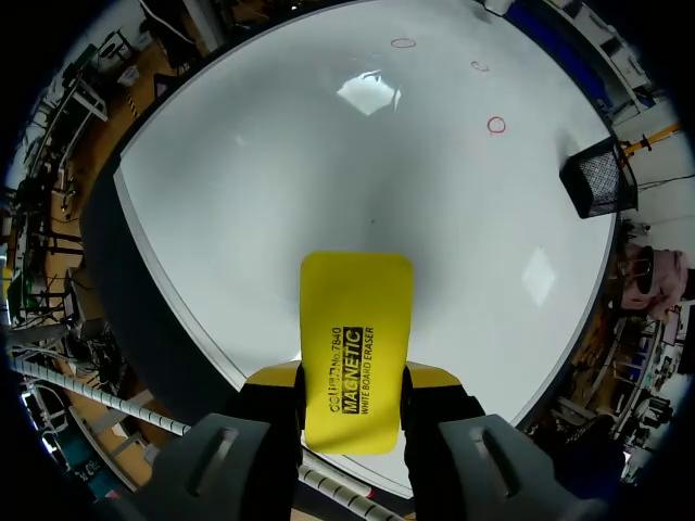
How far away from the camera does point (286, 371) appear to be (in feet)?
0.276

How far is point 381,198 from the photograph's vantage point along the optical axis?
6.61 inches

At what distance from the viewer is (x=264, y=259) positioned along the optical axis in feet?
0.530

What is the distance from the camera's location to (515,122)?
0.591ft

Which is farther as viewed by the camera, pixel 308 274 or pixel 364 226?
pixel 364 226

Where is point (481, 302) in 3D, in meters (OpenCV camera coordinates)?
(0.108, 0.030, 0.169)

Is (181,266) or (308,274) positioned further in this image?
(181,266)

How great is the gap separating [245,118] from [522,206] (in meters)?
0.280

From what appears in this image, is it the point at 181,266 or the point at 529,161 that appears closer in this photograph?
the point at 181,266

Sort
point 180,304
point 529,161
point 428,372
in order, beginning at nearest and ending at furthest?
point 428,372 → point 180,304 → point 529,161

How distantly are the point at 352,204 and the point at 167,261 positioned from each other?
171mm

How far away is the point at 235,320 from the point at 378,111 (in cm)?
21.5

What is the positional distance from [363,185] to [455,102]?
147 mm

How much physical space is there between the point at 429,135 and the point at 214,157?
194mm

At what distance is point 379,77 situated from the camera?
0.173 meters

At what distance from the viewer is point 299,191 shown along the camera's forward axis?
0.165 m

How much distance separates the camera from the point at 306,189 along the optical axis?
16.5 centimetres

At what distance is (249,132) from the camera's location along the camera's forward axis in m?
0.165

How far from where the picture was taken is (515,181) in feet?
0.576

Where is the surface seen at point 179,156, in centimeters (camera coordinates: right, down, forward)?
(-17.3, -10.9, 16.0)

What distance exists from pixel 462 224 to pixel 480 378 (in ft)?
0.457

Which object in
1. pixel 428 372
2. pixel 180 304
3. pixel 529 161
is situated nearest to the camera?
pixel 428 372

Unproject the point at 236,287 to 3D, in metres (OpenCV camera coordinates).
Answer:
(-0.090, 0.016, 0.159)
